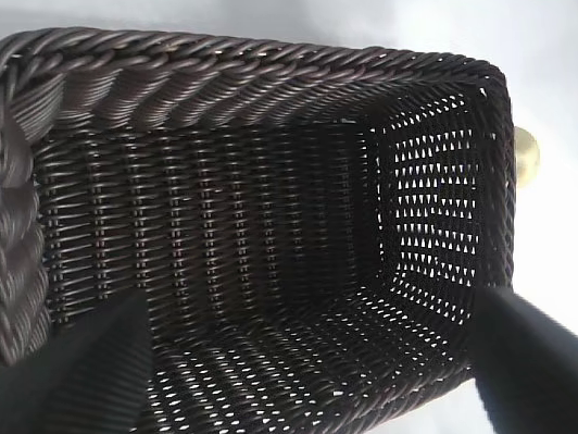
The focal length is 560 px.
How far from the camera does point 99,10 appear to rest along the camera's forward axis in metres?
0.27

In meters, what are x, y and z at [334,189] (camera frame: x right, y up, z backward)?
(0.029, 0.017, -0.354)

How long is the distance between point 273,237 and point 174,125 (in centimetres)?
8.8

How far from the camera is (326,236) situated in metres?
0.35

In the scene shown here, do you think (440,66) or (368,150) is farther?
(368,150)

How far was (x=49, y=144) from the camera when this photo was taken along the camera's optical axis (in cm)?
26.2

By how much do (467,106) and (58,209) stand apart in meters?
0.21

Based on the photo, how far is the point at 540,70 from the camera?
1.558ft

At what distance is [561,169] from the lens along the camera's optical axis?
50.5 cm

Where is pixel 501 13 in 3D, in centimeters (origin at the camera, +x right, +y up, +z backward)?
(17.1, 16.3, -44.0)

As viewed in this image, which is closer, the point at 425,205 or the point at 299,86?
the point at 299,86

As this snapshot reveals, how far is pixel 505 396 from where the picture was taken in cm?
9.0

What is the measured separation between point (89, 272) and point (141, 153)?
2.47 inches

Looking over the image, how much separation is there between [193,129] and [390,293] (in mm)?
166

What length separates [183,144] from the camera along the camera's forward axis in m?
0.30

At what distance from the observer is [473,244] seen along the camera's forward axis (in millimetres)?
316

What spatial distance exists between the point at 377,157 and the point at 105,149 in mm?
174

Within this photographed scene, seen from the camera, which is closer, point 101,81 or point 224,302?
point 101,81

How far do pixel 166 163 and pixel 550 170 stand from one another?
360mm

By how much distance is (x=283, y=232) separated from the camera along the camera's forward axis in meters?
0.34

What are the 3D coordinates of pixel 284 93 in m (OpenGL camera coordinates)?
(-0.002, 0.057, -0.255)
